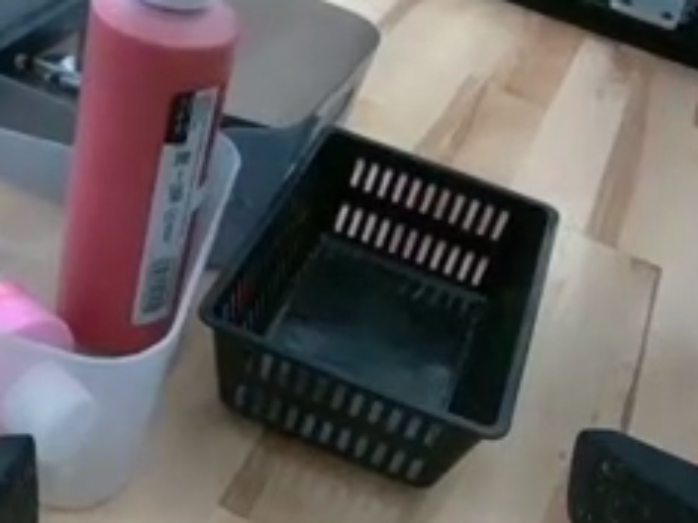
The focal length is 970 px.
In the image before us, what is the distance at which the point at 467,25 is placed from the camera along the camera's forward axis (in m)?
0.701

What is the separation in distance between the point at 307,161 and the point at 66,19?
0.681ft

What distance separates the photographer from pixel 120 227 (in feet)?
1.065

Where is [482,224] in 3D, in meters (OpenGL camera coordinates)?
(0.058, 0.016, -0.446)

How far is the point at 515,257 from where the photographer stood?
441mm

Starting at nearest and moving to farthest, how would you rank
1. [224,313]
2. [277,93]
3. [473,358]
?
[224,313], [473,358], [277,93]

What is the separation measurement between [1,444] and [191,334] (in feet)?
0.958

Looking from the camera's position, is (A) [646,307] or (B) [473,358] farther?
(A) [646,307]

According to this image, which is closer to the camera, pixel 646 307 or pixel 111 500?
pixel 111 500

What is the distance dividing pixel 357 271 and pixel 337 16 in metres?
0.149

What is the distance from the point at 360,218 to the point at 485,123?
16.9 cm

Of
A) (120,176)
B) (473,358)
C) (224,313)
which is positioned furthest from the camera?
(473,358)

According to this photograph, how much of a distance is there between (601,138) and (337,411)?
34.6cm

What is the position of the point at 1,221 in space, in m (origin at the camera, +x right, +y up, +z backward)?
(-0.152, 0.018, -0.405)

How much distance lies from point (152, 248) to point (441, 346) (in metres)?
0.148

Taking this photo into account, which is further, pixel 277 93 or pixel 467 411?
pixel 277 93

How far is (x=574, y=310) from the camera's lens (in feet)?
1.550

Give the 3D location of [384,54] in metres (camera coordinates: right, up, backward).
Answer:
(0.020, 0.133, -0.638)

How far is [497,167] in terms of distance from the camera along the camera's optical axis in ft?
1.835

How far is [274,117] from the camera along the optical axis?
55.8 cm

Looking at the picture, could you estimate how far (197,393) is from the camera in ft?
1.201

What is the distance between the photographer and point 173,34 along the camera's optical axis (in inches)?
11.51

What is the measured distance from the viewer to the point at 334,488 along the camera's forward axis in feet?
1.139
